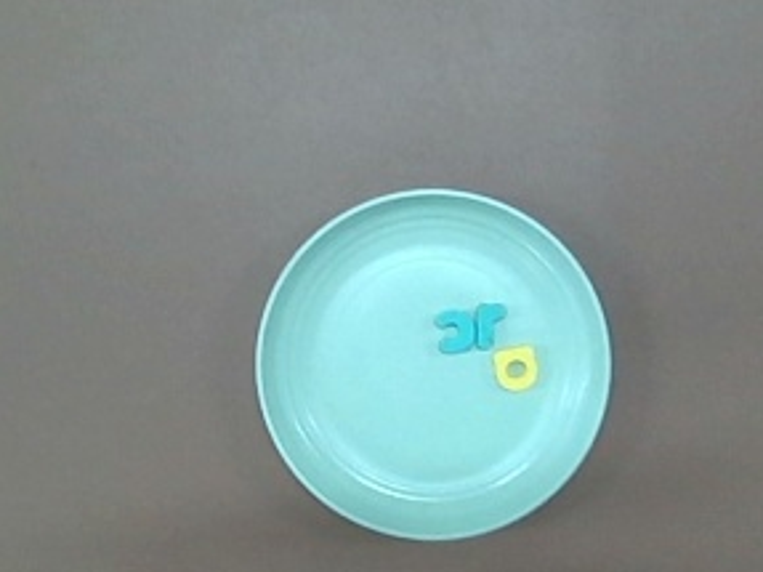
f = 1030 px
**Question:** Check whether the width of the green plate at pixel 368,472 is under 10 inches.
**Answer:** yep

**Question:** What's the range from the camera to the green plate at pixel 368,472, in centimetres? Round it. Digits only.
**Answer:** 60

